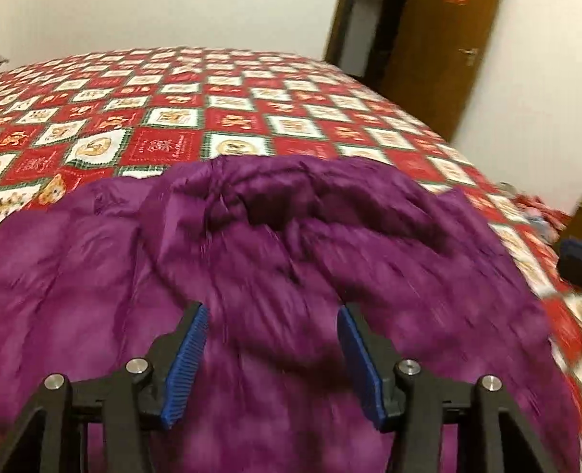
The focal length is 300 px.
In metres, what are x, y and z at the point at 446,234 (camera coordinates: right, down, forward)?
(0.145, -0.001, 0.250)

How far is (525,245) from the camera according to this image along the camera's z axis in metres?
0.372

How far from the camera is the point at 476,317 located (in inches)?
7.91

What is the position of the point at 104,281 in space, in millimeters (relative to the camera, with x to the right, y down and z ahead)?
(-115, 29, 158)

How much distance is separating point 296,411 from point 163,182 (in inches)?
7.01

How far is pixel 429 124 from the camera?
216.9 cm

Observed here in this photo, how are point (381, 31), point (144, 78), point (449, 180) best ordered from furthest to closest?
1. point (381, 31)
2. point (144, 78)
3. point (449, 180)

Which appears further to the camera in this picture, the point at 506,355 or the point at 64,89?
the point at 64,89

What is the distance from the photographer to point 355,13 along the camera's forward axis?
306.1cm

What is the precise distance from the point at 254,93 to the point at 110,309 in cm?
55.2

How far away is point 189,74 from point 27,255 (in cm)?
63.9

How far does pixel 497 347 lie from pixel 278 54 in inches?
49.67

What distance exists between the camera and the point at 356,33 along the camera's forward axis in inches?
129.27

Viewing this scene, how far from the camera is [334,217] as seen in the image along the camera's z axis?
0.234 meters

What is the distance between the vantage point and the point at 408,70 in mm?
2233

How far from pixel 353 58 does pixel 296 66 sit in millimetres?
3342

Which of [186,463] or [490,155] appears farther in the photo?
[490,155]

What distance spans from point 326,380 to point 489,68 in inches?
93.97

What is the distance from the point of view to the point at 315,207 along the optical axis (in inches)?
9.05

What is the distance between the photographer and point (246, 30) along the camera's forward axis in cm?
169.5

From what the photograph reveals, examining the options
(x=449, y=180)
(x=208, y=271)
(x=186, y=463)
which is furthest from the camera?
(x=449, y=180)

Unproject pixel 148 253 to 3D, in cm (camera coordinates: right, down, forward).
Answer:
(-9.1, 1.1, 17.7)

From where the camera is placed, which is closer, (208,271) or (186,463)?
(186,463)
